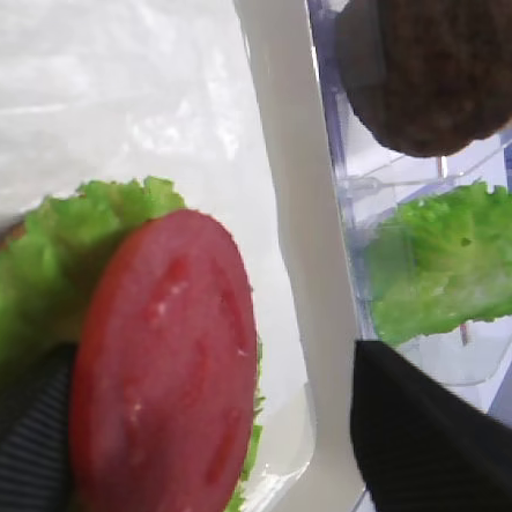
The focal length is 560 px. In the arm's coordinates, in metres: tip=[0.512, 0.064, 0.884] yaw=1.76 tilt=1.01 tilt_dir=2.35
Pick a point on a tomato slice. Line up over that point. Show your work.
Tomato slice: pixel (165, 375)
Going straight down, the gripper lands at: (191, 379)
Error right in the image: about -0.010 m
Error up in the image: about 0.002 m
Image right, in the arm's axes = (cos(yaw), sin(yaw)) = (cos(1.76), sin(1.76)) = (-0.188, 0.982)
Image up, in the arm's axes = (-sin(yaw), cos(yaw)) = (-0.982, -0.188)
Move = error right * image right + error up * image up = -0.010 * (-0.188, 0.982) + 0.002 * (-0.982, -0.188) = (0.000, -0.010) m
New position = tip + move = (0.512, 0.064) + (0.000, -0.010) = (0.512, 0.054) m
Distance to move = sqrt(0.000^2 + (-0.010)^2) = 0.010 m
Lined up before moving (within 0.02 m)? 0.010 < 0.02, so yes
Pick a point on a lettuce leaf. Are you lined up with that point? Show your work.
Lettuce leaf: pixel (472, 253)
Going straight down, the gripper lands at: (191, 379)
Error right in the image: about 0.199 m
Error up in the image: about 0.044 m
Image right, in the arm's axes = (cos(yaw), sin(yaw)) = (cos(1.76), sin(1.76)) = (-0.188, 0.982)
Image up, in the arm's axes = (-sin(yaw), cos(yaw)) = (-0.982, -0.188)
Move = error right * image right + error up * image up = 0.199 * (-0.188, 0.982) + 0.044 * (-0.982, -0.188) = (-0.081, 0.187) m
New position = tip + move = (0.512, 0.064) + (-0.081, 0.187) = (0.431, 0.251) m
Distance to move = sqrt((-0.081)^2 + 0.187^2) = 0.204 m
Lined up (within 0.02 m)? 0.204 >= 0.02, so no
